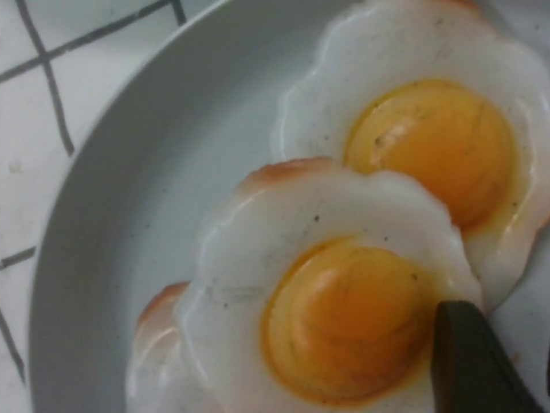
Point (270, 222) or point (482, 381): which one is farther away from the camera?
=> point (270, 222)
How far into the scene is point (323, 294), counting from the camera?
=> 10.1 centimeters
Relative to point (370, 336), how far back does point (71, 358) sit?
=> 3.2 centimeters
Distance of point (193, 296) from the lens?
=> 10.6 centimeters
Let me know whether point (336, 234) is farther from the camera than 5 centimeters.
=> yes
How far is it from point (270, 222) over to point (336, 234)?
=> 1.4 centimeters
